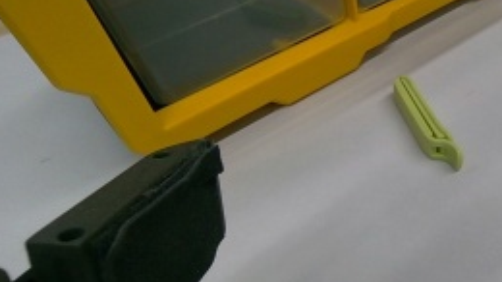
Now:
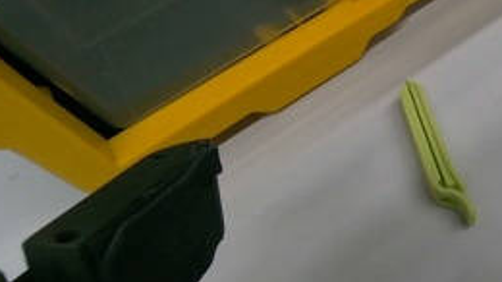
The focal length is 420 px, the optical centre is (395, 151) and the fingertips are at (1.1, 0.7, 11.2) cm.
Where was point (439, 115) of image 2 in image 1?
[428, 97]
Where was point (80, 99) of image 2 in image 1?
[142, 77]
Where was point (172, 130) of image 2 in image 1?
[206, 107]
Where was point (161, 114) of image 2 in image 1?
[196, 96]
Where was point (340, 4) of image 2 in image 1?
[343, 24]
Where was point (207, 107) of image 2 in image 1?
[236, 91]
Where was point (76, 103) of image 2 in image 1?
[139, 79]
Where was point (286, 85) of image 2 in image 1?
[298, 83]
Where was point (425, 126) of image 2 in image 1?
[417, 104]
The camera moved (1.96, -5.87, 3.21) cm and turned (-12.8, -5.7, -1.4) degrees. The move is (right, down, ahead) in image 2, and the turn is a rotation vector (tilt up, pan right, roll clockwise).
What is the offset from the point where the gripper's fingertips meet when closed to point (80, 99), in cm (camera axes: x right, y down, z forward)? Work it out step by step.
Same point in image 1: (142, 77)
Lens distortion: small
Corrected for the turn = (142, 77) rotated by (12.8, 5.7, 1.4) degrees = (184, -24)
Parallax in y = -24 - 99 = -123 px
Pixels from centre = -24 - 151 = -175 px
Depth = (focal length * move down - pixels from centre * move ahead) / parallax = (420 * (-5.87) - (-175) * 3.21) / (-123) = (-2465.4 - (-561.75)) / (-123) = -1903.65 / (-123) = 15.5 cm
Right of the camera ~ -11.8 cm
Down from the camera ~ -2.0 cm
Offset = (right, down, depth) - fingertips = (-11.8, -2.0, 15.5) - (1.1, 0.7, 11.2) = (-12.9, -2.7, 4.3) cm
Between the fingers? no
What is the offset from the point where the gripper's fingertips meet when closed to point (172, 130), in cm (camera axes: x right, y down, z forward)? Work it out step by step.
Same point in image 1: (206, 107)
Lens distortion: small
Corrected for the turn = (206, 107) rotated by (12.8, 5.7, 1.4) degrees = (249, 8)
Parallax in y = 8 - 130 = -122 px
Pixels from centre = 8 - 151 = -143 px
Depth = (focal length * move down - pixels from centre * move ahead) / parallax = (420 * (-5.87) - (-143) * 3.21) / (-122) = (-2465.4 - (-459.03)) / (-122) = -2006.37 / (-122) = 16.4 cm
Right of the camera = (x - centre x) * depth / focal length = (172 - 395) * 16.4 / 420 = -8.7 cm
Down from the camera = (y - centre y) * depth / focal length = (130 - 151) * 16.4 / 420 = -0.8 cm
Offset = (right, down, depth) - fingertips = (-8.7, -0.8, 16.4) - (1.1, 0.7, 11.2) = (-9.8, -1.5, 5.2) cm
Between the fingers? no
